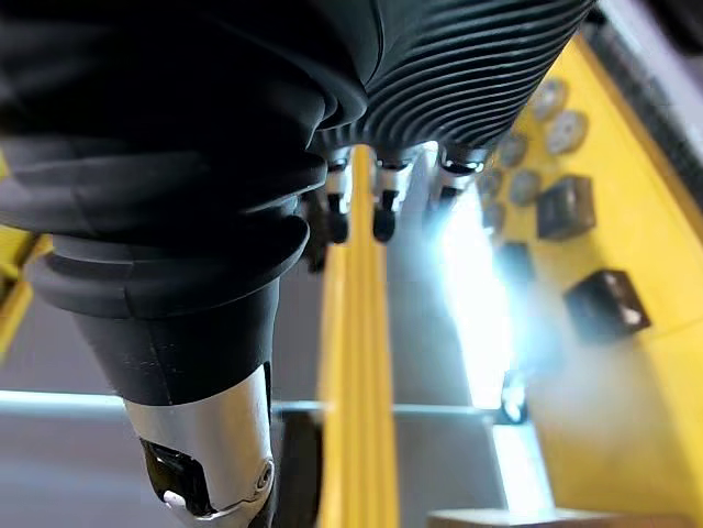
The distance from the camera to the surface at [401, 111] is 93 mm.
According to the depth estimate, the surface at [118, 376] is 72 mm from the camera.
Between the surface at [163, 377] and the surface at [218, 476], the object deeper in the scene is the surface at [218, 476].
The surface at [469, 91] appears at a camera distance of 88 mm.
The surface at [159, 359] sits 69 mm from the camera.
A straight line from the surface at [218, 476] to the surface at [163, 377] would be 43 mm long.
